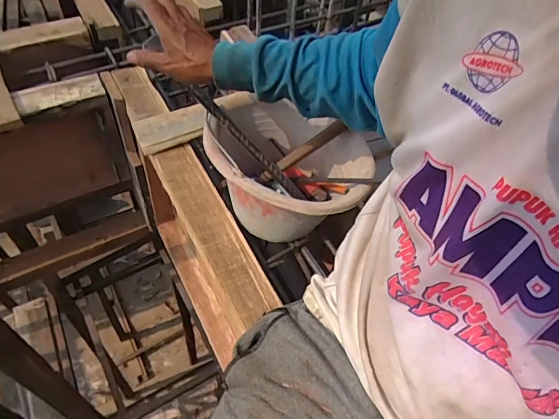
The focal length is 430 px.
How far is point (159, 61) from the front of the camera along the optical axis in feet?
1.777

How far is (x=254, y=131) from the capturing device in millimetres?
768

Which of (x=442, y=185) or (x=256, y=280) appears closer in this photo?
(x=442, y=185)

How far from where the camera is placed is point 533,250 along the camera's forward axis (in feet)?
0.824

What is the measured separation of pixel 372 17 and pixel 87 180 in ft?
3.170

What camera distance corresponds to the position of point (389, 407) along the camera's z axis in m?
0.417

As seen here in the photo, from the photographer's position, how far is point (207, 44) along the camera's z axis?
0.537m

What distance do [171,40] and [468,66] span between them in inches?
15.95

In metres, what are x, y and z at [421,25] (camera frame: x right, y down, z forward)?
(0.092, -0.120, 0.280)

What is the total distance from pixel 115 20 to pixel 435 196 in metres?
1.406

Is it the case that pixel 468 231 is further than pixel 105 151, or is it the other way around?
pixel 105 151

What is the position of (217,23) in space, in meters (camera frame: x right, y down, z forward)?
(-0.172, -0.521, 1.202)

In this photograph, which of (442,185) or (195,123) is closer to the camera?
(442,185)

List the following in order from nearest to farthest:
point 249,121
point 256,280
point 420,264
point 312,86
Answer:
point 420,264, point 312,86, point 256,280, point 249,121

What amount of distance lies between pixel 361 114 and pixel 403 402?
12.89 inches

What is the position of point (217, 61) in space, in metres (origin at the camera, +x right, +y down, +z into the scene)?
(-0.074, -0.177, 0.515)

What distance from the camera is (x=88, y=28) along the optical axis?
1048 mm

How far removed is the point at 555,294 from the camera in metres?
0.249

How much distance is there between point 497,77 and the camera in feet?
0.785

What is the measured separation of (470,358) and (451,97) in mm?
207

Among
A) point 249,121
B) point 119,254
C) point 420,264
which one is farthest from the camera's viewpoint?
point 119,254

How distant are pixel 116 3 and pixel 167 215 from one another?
71.1 centimetres

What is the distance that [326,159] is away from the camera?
0.765 meters
